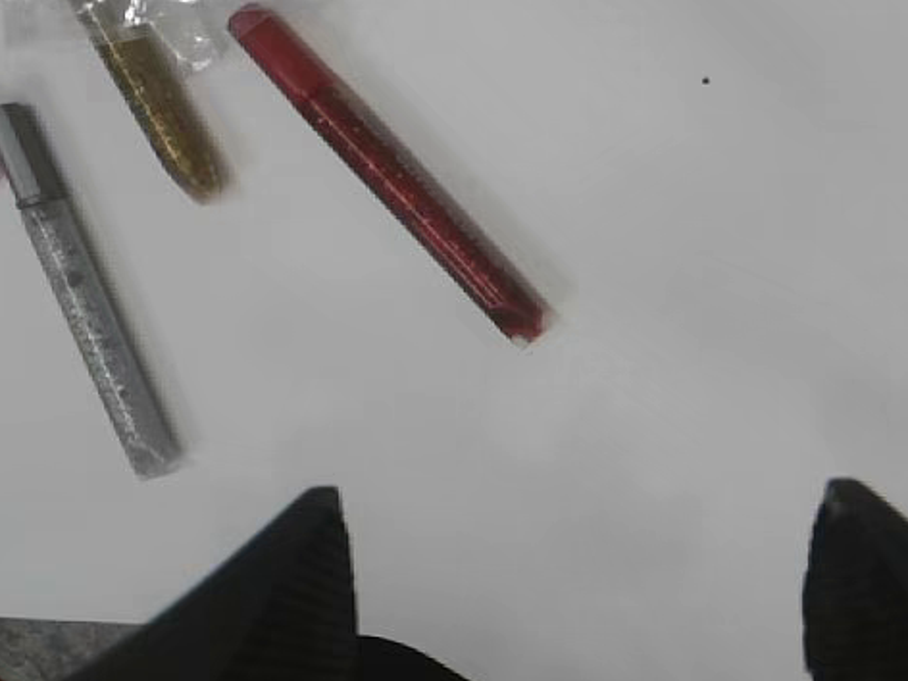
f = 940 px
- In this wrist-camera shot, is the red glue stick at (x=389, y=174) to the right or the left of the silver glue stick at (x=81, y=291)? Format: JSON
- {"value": "right"}
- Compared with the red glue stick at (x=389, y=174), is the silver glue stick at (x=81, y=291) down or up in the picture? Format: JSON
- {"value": "down"}
